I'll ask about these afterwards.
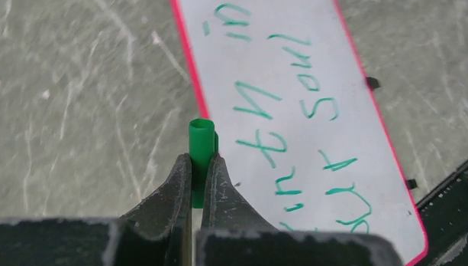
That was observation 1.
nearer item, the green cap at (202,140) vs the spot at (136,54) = the green cap at (202,140)
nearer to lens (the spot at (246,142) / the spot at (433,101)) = the spot at (246,142)
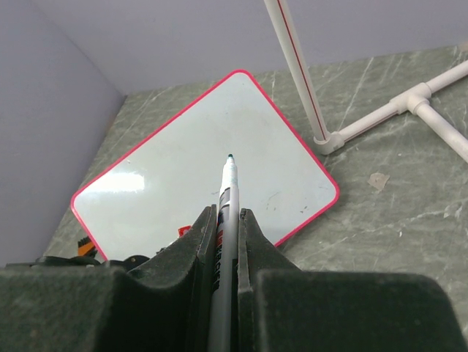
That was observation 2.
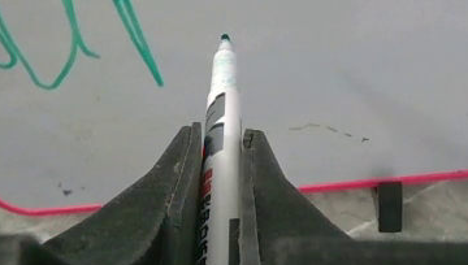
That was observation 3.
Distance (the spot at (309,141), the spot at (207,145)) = 17.6 cm
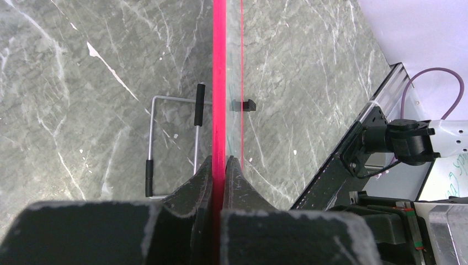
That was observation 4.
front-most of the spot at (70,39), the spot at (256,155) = the spot at (70,39)
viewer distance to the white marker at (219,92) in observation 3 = 16.0 cm
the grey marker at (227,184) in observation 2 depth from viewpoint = 16.0 cm
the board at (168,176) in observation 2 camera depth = 58.3 cm
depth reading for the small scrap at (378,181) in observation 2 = 56.3 cm
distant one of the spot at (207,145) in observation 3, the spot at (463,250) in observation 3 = the spot at (207,145) in observation 3
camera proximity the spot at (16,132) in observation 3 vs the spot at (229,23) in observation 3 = the spot at (229,23) in observation 3
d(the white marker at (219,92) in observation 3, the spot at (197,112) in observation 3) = 13.9 cm
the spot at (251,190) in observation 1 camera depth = 29.1 cm
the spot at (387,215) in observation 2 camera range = 52.6 cm
